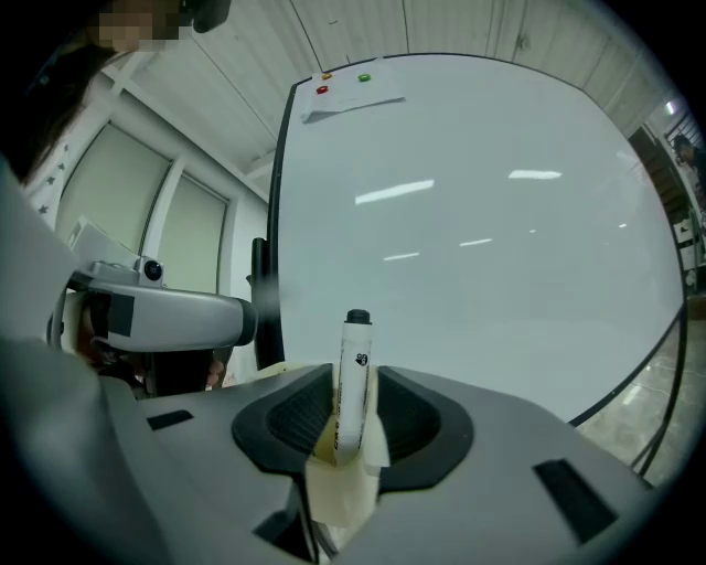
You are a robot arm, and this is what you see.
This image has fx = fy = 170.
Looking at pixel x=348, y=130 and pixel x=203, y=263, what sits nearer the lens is pixel x=348, y=130.
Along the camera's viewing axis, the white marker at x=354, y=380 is 7 centimetres out.
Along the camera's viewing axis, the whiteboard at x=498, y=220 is 15 centimetres out.
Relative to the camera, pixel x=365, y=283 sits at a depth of 18 centimetres.
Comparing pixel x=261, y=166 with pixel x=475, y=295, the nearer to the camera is pixel x=475, y=295.
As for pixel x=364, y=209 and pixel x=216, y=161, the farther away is pixel x=216, y=161.
